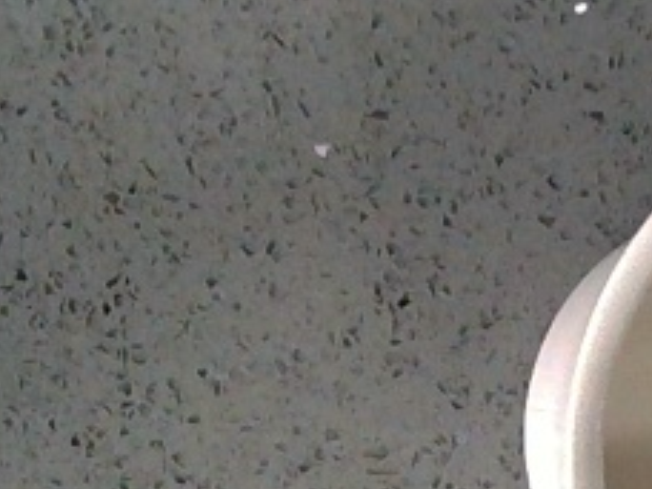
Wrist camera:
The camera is 21.8 cm above the countertop.
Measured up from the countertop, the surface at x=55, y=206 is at 0.0 cm.
